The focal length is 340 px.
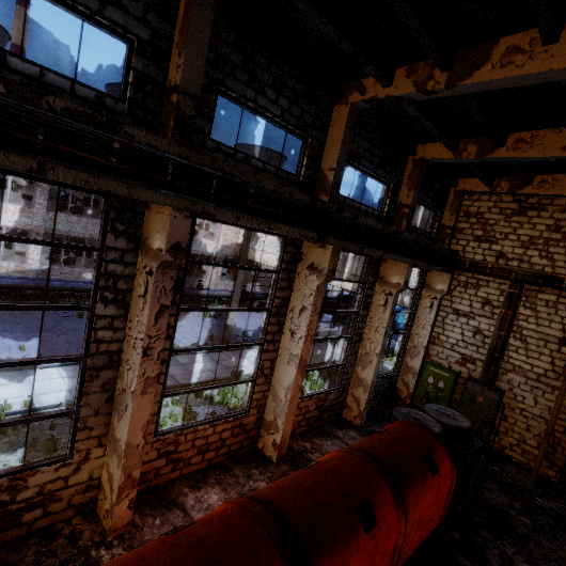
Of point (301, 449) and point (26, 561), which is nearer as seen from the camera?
point (26, 561)

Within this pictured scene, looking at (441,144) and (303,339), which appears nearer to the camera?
(303,339)

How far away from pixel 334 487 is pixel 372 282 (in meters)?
7.77

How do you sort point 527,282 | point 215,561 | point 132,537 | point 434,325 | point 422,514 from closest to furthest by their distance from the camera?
point 215,561 → point 132,537 → point 422,514 → point 527,282 → point 434,325

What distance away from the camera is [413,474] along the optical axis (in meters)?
7.67

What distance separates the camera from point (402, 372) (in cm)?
1641

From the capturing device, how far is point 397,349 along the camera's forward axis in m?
16.2

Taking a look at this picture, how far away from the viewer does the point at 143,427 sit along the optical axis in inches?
255

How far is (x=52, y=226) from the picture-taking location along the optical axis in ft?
71.0

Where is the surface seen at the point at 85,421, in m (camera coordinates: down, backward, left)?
(2.67, -6.47, 3.80)

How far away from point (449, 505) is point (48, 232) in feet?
82.1

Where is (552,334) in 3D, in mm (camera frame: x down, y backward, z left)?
(1935, -12996, -10003)

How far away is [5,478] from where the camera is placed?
5.73 m

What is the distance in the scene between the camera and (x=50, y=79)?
4.91m

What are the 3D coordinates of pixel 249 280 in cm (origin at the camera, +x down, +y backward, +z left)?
(-24, -3435, 343)

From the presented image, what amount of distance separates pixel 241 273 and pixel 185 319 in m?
6.78

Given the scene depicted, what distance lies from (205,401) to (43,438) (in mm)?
5441

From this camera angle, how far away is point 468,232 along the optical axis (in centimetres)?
1521

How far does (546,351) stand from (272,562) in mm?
13120

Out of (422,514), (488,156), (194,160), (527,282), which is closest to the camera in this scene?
(194,160)

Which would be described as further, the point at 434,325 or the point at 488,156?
the point at 434,325

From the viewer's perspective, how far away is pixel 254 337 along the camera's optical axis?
900 inches

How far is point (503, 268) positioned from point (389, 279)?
534 centimetres
